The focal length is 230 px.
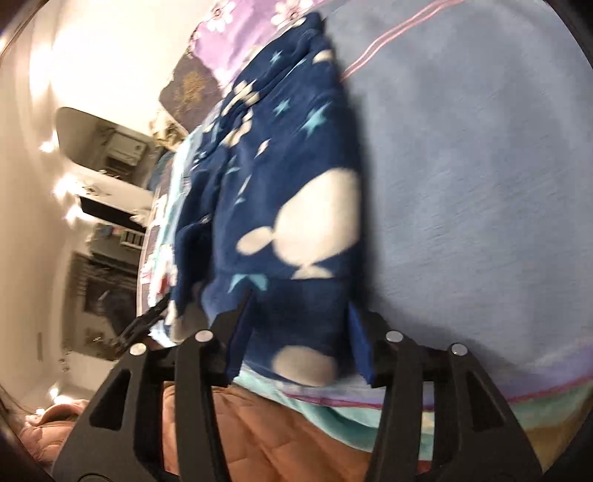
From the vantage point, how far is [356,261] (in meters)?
0.118

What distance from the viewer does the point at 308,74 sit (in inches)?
7.87

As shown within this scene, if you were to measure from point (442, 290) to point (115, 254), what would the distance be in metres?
5.251

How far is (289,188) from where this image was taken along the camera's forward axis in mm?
156

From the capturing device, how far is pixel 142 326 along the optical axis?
29.7 centimetres

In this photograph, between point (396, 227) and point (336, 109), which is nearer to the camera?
point (396, 227)

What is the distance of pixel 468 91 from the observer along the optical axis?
0.271ft

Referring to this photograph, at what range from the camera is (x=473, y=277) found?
0.243ft

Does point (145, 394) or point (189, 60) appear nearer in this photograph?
point (145, 394)

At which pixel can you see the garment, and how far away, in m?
(297, 167), 0.157 m

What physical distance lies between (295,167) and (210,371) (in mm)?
138

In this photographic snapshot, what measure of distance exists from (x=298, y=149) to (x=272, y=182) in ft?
0.109

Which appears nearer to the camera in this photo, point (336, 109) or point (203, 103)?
point (336, 109)

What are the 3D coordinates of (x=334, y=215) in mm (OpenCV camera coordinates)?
(20, -10, 121)

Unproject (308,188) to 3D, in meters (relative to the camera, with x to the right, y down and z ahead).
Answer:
(0.007, -0.029, 0.141)

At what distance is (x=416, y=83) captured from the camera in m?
0.112

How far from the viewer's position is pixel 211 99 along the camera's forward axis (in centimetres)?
112.9

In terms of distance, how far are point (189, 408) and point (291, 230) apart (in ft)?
0.371
